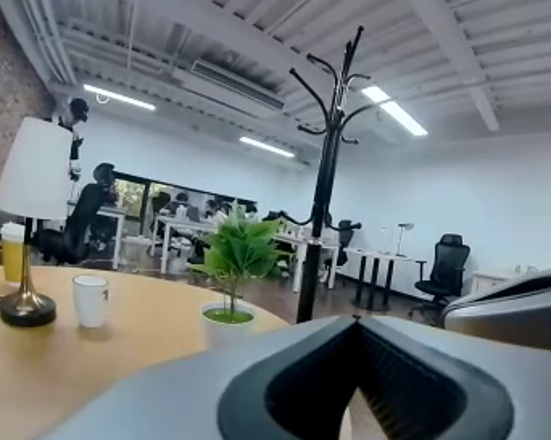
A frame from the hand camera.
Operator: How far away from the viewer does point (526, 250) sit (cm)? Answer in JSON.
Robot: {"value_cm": 207.5}
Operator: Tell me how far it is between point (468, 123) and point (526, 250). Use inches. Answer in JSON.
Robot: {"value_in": 84.5}
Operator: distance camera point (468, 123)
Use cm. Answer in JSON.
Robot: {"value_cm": 278.2}
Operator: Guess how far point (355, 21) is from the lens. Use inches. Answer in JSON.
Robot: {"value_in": 73.3}
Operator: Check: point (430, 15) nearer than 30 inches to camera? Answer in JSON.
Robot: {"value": false}
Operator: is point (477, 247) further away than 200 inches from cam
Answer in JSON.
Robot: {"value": false}
